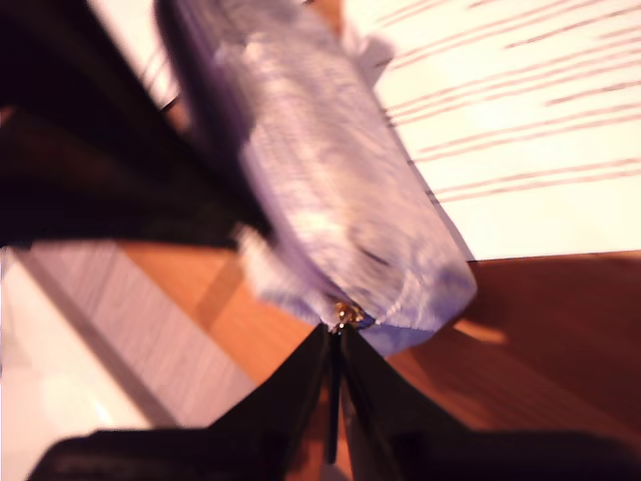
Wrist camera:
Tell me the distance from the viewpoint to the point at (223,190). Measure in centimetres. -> 12.6 centimetres
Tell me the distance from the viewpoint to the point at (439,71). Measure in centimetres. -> 21.1 centimetres
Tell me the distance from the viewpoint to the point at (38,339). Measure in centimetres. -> 36.4 centimetres
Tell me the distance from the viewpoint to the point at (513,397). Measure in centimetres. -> 17.2 centimetres
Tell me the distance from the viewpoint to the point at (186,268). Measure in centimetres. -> 29.5 centimetres
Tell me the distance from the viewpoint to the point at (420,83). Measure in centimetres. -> 21.6 centimetres
